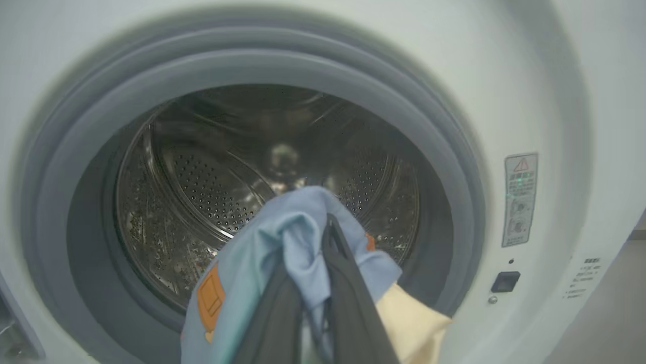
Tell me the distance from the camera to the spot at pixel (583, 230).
18 cm

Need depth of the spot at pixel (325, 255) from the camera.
8 cm

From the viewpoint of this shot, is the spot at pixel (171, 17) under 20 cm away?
Yes

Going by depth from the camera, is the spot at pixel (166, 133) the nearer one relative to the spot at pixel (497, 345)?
No

